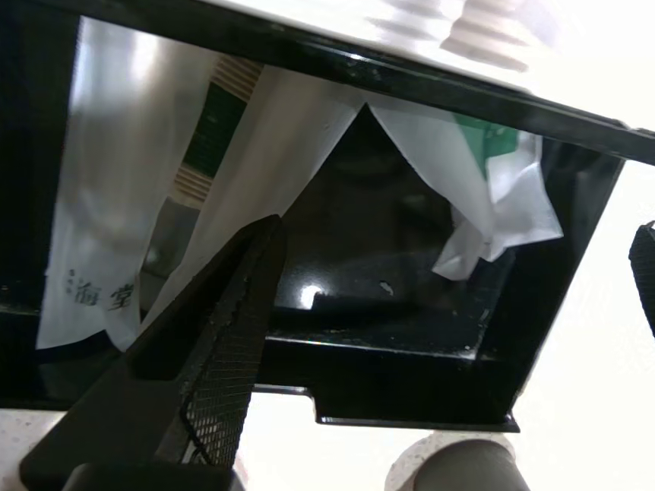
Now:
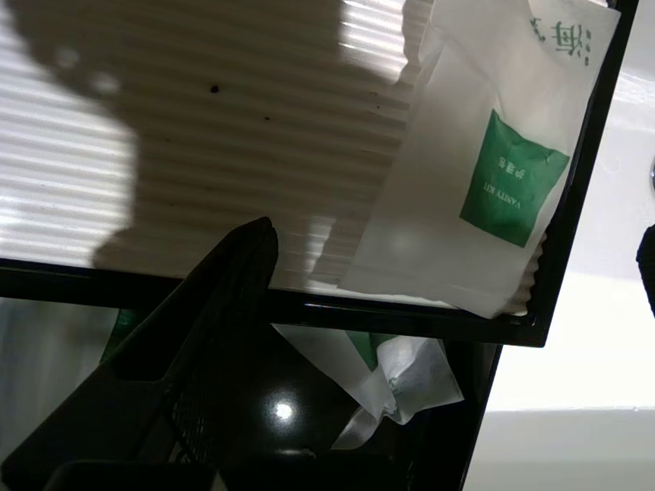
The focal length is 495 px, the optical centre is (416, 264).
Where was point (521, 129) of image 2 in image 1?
out of view
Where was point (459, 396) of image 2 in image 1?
[556, 232]
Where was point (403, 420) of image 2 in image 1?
[491, 256]
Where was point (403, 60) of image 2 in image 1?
out of view
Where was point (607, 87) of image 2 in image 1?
out of view
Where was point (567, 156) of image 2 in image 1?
out of view
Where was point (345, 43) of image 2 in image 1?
out of view
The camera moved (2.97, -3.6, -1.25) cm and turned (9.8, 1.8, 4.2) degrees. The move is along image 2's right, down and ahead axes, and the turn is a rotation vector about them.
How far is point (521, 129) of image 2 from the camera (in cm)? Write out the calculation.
Same point in image 1: out of view, so can't triangulate
Depth ≈ 15.1 cm
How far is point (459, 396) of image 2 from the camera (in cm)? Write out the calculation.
Same point in image 1: (556, 232)
Lens distortion: small
Without the rotation = (556, 232) rotated by (-9.8, -1.8, -4.2) degrees = (540, 307)
Parallax in y = 307 - 396 = -89 px
Pixels from centre = 307 - 264 = 43 px
Depth = (focal length × move down - pixels from centre × move ahead) / parallax = (495 × (-3.6) - 43 × (-1.25)) / (-89) = (-1782 - (-53.75)) / (-89) = -1728.25 / (-89) = 19.4 cm
